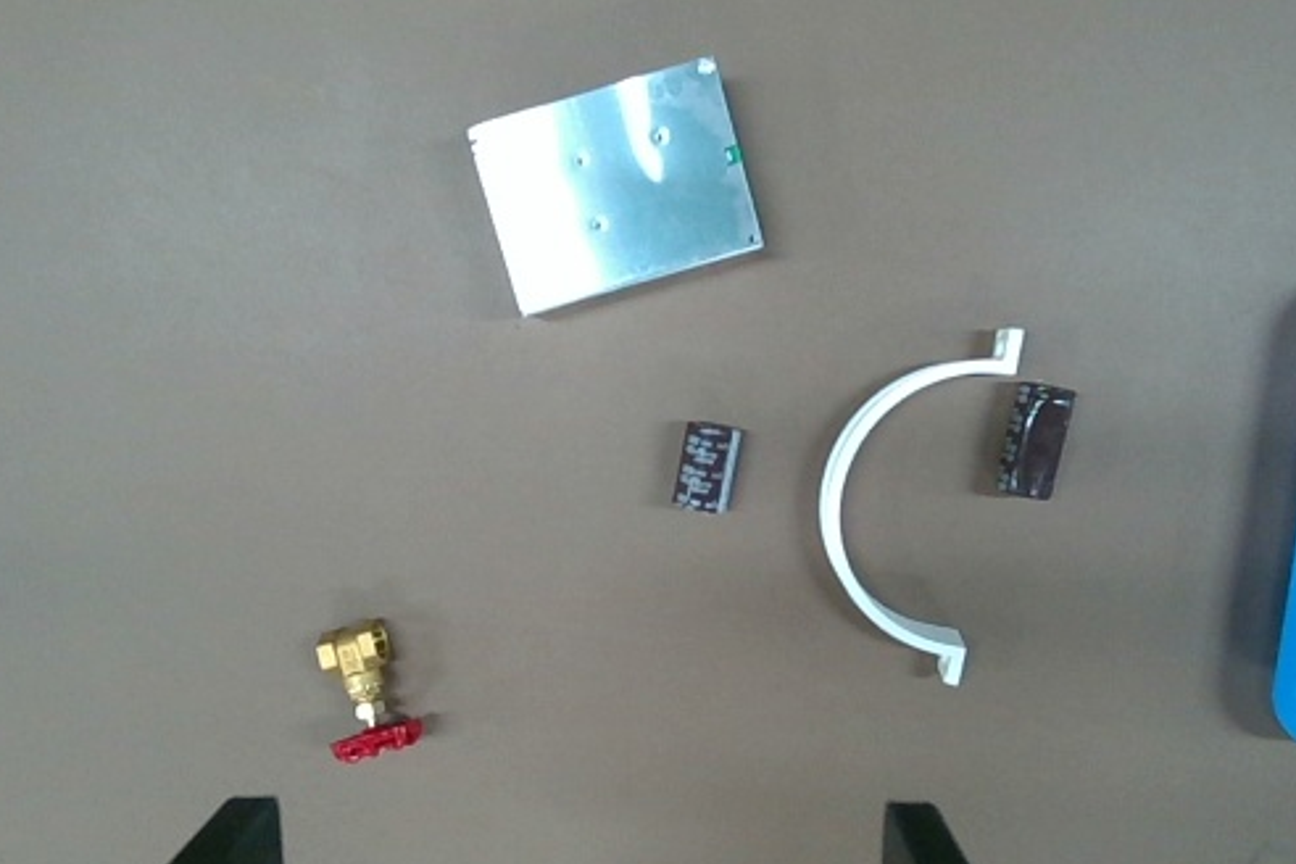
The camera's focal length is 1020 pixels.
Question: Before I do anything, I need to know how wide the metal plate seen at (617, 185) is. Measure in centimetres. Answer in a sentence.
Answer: The width of the metal plate seen at (617, 185) is 13.0 cm.

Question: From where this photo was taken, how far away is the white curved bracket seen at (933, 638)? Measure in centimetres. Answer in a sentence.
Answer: The white curved bracket seen at (933, 638) lies at roughly 56.8 cm from the camera.

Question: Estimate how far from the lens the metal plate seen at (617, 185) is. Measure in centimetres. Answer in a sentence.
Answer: The camera is separated from the metal plate seen at (617, 185) by 51.9 cm.

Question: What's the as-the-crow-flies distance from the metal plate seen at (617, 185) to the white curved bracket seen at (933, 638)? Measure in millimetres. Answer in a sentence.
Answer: Between the metal plate seen at (617, 185) and the white curved bracket seen at (933, 638), the distance is 299 mm.

